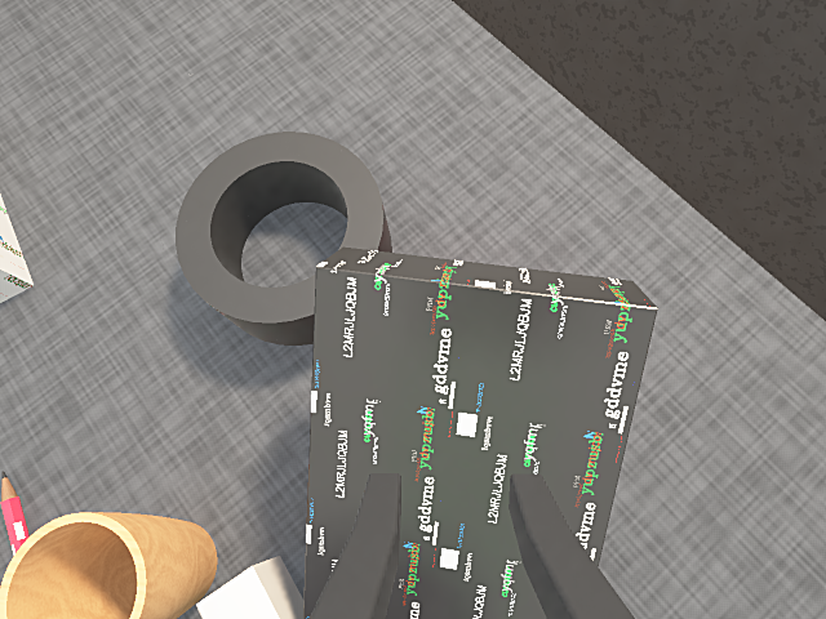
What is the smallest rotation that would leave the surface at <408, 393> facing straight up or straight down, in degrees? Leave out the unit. 35
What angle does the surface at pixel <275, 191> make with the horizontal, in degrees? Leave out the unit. 90
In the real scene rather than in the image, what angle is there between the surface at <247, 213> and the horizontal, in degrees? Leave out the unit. 90
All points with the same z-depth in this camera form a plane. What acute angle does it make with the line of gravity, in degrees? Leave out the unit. 72
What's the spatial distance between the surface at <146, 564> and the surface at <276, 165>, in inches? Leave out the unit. 8.3
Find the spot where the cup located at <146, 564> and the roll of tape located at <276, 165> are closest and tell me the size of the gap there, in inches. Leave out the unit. 4.0
